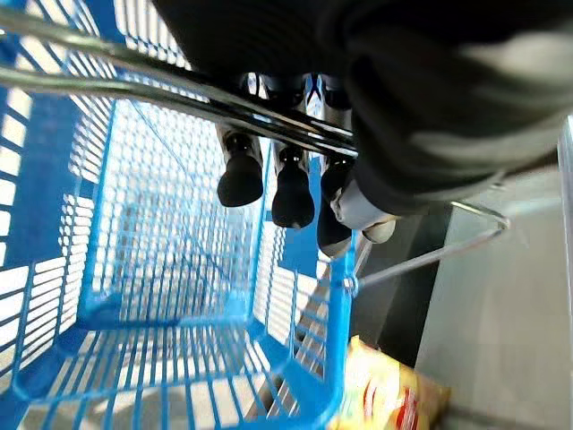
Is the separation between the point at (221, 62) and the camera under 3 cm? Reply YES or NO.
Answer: NO
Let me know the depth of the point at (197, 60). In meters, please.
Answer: about 0.074 m
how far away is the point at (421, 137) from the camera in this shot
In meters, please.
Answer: about 0.053 m
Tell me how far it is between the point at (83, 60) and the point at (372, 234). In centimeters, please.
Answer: about 22.9 cm
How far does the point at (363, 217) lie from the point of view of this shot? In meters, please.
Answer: about 0.098 m
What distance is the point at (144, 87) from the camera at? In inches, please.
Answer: about 3.0 in
